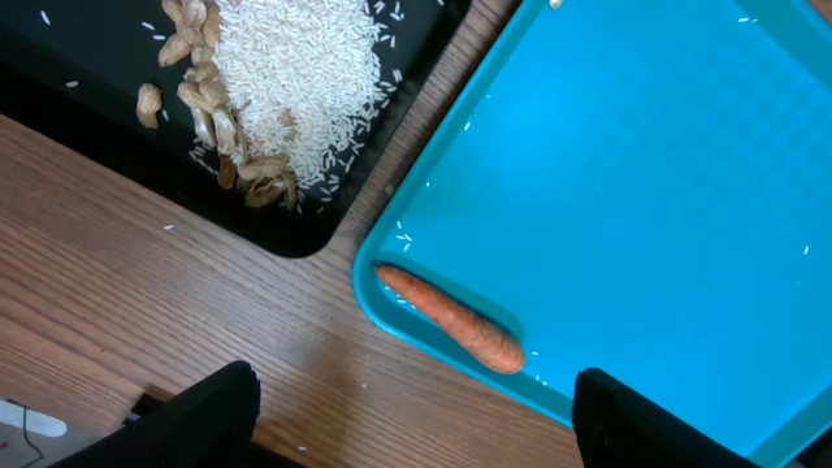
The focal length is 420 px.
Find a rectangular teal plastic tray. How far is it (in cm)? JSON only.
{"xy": [611, 207], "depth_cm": 28.5}
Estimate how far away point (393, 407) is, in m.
0.340
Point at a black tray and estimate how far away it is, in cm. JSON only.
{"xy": [96, 50], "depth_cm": 23.5}
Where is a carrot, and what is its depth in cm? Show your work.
Position in the image: (481, 337)
Edges: (384, 265), (520, 367)
Span in the image = sqrt((520 - 384)^2 + (367 - 265)^2) = 170 px
Actual span ≈ 12.2 cm
Depth = focal length * actual span / span in the image = 420 * 12.2 / 170 = 30.1 cm
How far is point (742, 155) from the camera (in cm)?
27.7
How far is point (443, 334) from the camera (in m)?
0.311
